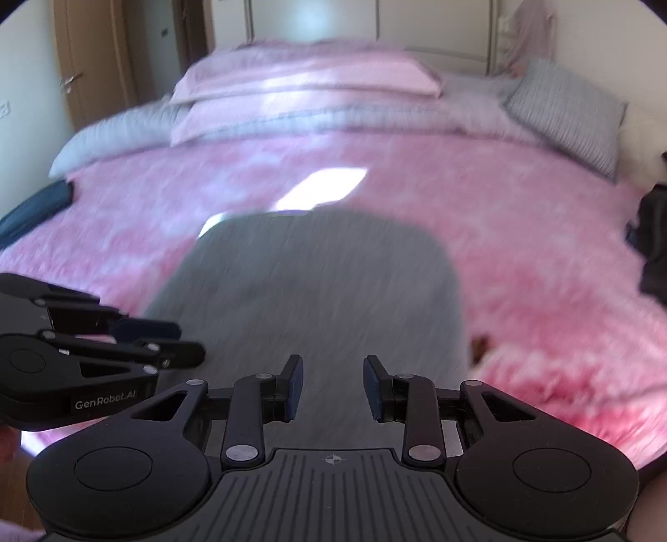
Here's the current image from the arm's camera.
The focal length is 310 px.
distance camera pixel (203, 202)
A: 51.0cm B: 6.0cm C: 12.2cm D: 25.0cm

A

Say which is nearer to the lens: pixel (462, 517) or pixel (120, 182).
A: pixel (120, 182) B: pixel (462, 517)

B

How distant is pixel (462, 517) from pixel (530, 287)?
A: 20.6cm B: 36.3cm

B

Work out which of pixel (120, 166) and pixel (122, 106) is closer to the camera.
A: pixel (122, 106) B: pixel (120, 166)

B

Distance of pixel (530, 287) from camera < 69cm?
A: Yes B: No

A

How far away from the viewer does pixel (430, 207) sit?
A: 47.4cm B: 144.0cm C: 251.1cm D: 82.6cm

A

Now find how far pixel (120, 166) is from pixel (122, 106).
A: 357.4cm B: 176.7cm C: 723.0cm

B

